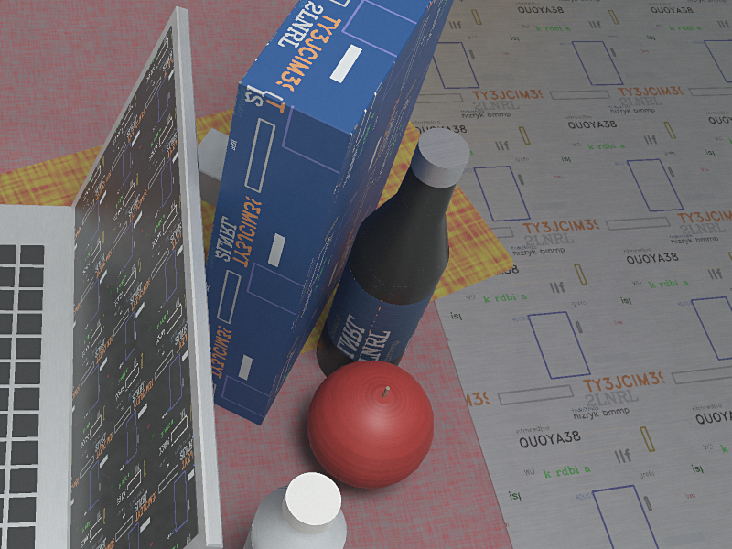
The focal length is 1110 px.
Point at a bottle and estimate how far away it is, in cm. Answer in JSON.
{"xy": [395, 261], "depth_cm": 66.9}
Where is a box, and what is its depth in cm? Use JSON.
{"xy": [306, 178], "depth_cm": 55.2}
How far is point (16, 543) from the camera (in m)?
0.662
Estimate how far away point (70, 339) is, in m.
0.746
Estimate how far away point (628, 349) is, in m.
2.017
